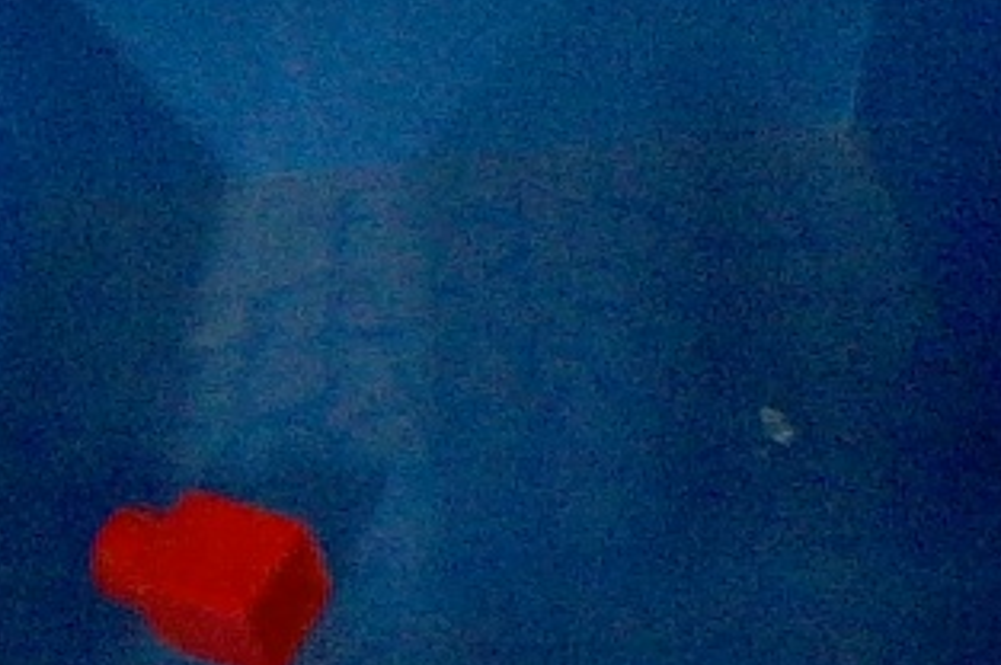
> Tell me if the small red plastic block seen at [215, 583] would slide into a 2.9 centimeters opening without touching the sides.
No
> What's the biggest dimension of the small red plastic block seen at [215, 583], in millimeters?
63 millimeters
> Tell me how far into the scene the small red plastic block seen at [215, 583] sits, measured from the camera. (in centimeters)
31.9 centimeters
